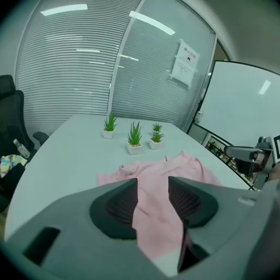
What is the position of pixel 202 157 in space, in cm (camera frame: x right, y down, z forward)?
(38.6, 11.0, 42.2)

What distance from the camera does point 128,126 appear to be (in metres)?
0.594

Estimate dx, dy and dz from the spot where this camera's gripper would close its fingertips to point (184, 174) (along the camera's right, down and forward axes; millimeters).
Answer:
(150, 83, 169)

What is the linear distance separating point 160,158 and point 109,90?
0.688 metres

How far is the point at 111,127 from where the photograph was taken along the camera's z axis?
398mm

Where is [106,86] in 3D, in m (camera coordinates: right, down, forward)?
(-0.296, -0.453, 0.613)

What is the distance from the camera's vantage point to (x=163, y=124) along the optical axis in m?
0.843

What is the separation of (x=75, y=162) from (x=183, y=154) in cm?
46.6

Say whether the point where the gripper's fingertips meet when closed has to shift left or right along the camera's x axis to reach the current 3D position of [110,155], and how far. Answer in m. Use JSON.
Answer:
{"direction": "left", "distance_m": 0.139}

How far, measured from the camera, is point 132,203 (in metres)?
0.100

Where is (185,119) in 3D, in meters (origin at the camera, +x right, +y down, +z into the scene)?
(0.672, -0.316, 1.088)

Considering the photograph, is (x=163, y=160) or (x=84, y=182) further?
(x=163, y=160)

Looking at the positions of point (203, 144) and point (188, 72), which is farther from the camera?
point (203, 144)

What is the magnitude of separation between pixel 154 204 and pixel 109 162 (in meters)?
0.203

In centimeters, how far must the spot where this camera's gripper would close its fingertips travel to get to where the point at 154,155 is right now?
26.5

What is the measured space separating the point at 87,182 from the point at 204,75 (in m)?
1.545

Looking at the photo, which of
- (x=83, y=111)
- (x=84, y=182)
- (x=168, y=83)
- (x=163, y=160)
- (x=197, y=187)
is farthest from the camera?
(x=168, y=83)

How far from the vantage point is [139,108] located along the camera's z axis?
2.676ft

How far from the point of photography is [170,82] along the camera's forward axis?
73.4 centimetres

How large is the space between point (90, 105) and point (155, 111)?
66.8cm

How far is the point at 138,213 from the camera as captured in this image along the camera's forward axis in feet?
0.526

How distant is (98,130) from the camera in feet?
1.540

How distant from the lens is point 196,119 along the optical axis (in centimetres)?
85.5

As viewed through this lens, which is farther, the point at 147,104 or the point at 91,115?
the point at 147,104

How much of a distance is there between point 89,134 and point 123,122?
301mm

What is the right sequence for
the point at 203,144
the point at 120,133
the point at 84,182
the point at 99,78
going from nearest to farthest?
the point at 84,182 < the point at 120,133 < the point at 99,78 < the point at 203,144

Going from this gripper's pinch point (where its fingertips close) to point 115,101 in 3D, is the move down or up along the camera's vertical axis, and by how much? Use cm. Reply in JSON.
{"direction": "up", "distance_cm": 40.0}
